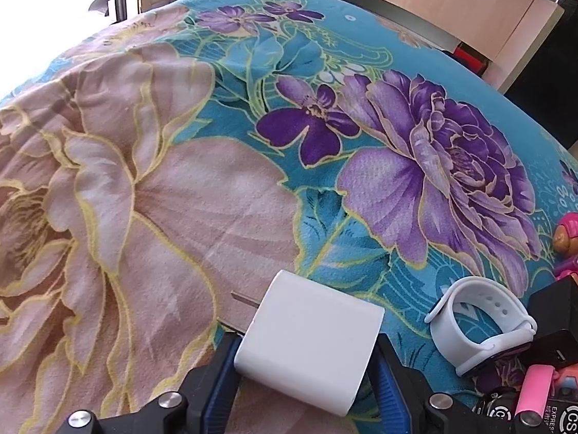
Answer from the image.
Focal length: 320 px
### To set a sponge in the same half of the image as the white watch, should the robot put it in the left or right half?
[1] left
[2] right
2

### If the gripper is at the image centre, which way, right or left, must it move in the image to reach the white watch?
[1] left
[2] right
2

